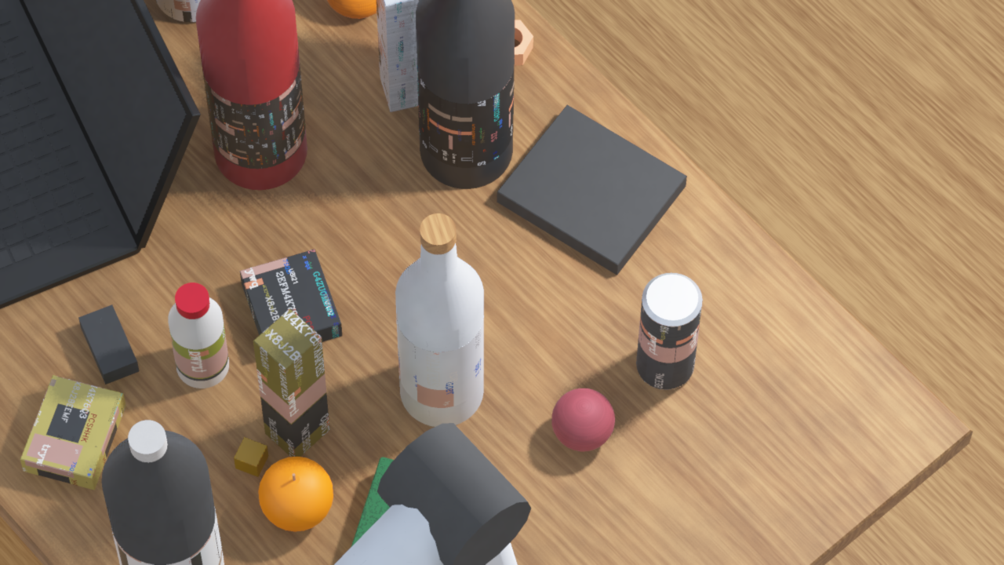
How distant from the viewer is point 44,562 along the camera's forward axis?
9.948ft

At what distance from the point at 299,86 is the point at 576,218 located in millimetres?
286

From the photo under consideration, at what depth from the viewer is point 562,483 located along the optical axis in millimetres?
3053

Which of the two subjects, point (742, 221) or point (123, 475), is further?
point (742, 221)

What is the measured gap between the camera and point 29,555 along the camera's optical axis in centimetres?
390.7

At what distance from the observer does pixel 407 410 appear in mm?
3085

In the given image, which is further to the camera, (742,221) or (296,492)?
(742,221)

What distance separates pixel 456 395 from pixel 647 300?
0.192 meters

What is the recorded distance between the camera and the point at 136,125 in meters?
3.100

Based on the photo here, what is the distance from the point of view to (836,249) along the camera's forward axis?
410.0cm

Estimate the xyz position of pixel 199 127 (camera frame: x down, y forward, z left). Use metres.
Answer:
(-0.146, 3.225, 0.286)

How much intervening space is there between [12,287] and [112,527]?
1.228ft

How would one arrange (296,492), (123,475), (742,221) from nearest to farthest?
(123,475), (296,492), (742,221)

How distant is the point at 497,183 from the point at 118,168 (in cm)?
35.3

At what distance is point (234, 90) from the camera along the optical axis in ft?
9.968

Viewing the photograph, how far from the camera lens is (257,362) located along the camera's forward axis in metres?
2.943

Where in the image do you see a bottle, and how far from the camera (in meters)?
(161,500), 2.763 meters

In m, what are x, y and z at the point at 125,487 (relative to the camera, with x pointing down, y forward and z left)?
(0.166, 2.764, 0.305)
